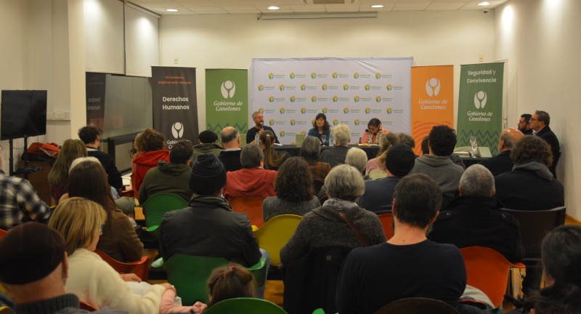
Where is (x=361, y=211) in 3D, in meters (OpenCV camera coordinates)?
(0.37, 0.29, 2.91)

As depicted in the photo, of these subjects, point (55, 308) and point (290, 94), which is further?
point (290, 94)

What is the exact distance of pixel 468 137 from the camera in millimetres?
10656

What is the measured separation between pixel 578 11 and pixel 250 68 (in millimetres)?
6722

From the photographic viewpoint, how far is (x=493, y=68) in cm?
1031

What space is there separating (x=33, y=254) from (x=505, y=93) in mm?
10661

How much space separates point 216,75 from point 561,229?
10184mm

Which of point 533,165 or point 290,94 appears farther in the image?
point 290,94

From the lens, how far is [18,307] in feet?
5.17

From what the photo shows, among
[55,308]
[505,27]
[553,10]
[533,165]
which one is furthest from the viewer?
[505,27]

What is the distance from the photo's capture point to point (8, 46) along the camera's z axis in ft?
24.7

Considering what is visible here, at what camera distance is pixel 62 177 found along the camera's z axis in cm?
452

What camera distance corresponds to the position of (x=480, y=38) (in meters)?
11.7

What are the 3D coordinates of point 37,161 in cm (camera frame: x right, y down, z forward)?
(-340, 6, 746)

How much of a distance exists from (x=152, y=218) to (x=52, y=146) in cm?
397

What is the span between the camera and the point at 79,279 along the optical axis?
2264 mm

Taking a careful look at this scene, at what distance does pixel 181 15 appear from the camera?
1223 centimetres

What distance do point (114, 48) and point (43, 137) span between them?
2408 millimetres

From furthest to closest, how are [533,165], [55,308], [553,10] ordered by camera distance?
1. [553,10]
2. [533,165]
3. [55,308]

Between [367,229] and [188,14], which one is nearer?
[367,229]

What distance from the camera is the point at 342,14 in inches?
469

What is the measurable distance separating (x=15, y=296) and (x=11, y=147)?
6071 mm

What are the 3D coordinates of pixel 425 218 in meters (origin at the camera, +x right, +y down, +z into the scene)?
(0.56, 0.26, 2.32)
